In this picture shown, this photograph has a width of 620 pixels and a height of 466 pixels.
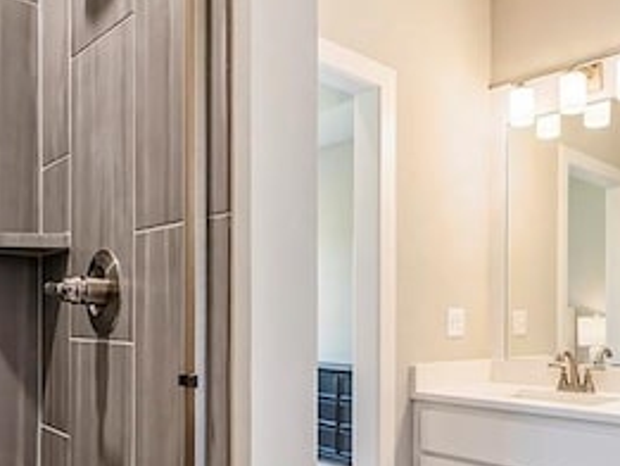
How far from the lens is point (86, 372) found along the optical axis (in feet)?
4.25

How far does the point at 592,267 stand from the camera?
8.01 feet

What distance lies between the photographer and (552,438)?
1.93 m

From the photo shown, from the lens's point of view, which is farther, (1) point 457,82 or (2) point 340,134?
(2) point 340,134

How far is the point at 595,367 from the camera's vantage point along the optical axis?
2.35m

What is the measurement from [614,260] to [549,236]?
284mm

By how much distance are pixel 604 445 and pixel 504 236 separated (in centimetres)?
111

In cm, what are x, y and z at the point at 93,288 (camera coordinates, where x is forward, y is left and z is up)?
(119, 39, -11)

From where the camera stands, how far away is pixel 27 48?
1.55 meters

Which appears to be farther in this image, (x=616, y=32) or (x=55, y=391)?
(x=616, y=32)

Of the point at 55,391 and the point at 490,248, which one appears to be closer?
the point at 55,391

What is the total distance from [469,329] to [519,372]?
279mm

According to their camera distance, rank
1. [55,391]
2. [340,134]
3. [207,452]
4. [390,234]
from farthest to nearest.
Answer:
[340,134], [390,234], [55,391], [207,452]

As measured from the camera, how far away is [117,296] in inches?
46.5

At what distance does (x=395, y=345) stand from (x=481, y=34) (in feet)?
4.89

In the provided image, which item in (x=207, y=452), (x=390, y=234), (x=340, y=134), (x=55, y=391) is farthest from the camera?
(x=340, y=134)

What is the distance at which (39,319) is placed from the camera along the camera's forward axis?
1.50 m

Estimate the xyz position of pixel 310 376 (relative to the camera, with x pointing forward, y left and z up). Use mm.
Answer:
(955, -4, -228)

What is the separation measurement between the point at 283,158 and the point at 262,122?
61 millimetres

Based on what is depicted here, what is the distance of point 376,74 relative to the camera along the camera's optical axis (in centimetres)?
237

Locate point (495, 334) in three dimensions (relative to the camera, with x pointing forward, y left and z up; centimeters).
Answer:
(268, -83, -46)

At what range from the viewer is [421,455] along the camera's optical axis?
2.34 metres

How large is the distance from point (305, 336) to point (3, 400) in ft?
2.80
